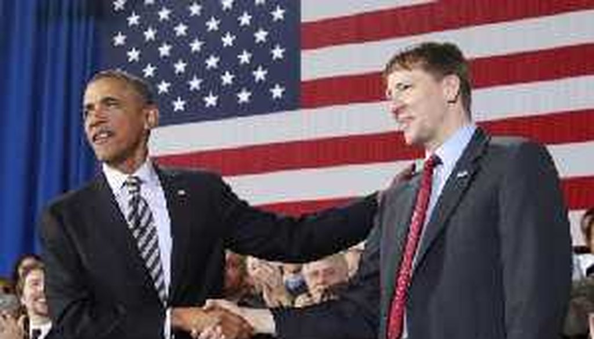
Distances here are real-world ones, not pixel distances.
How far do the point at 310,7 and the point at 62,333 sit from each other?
354 centimetres

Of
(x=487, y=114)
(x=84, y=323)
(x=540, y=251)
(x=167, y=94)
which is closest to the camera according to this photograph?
(x=540, y=251)

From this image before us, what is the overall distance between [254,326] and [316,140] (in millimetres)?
3127

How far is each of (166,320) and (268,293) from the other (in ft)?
5.88

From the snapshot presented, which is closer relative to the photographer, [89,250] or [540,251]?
[540,251]

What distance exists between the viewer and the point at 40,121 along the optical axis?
6.45 meters

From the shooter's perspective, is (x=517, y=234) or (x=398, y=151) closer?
(x=517, y=234)

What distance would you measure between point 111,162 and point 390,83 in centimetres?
75

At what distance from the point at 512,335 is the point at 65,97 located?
4893 millimetres

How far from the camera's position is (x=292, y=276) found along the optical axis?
4262mm

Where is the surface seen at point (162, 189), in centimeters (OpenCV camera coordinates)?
(-32, 5, 262)

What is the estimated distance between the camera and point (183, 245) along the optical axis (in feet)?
8.25

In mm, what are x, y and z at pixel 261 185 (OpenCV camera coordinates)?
(-185, 84, 5785)

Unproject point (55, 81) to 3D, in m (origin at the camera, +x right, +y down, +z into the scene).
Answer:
(-1.41, -0.51, 6.40)

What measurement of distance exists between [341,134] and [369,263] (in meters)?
3.13

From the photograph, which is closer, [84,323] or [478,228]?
[478,228]

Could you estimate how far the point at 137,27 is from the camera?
630 centimetres

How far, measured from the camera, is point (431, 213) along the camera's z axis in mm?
2035

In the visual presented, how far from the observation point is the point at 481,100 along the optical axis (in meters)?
5.15

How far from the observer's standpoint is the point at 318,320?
2.50 metres

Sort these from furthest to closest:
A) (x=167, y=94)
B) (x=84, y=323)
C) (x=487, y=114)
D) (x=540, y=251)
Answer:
1. (x=167, y=94)
2. (x=487, y=114)
3. (x=84, y=323)
4. (x=540, y=251)

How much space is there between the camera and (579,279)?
11.4 ft

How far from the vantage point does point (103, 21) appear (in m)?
6.45
